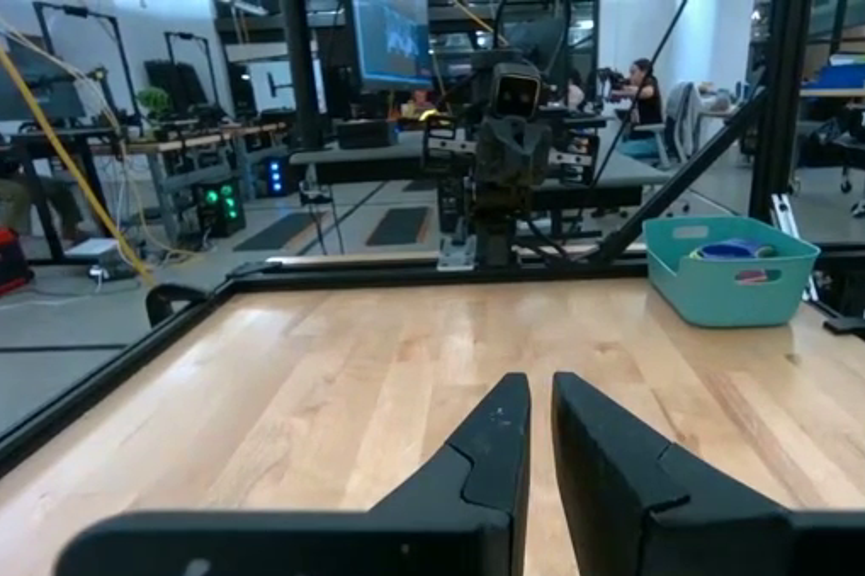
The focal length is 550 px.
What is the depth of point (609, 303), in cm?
66.1
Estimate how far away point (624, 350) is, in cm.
54.0
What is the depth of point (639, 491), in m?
0.06
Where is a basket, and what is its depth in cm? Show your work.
Pixel: (718, 299)
Opposite edges: (648, 272), (809, 272)
Size in the image = 809 - 648 = 161 px
Actual size ~ 18.0 cm
Depth = focal length * actual size / size in the image = 550 * 18.0 / 161 = 61.5 cm
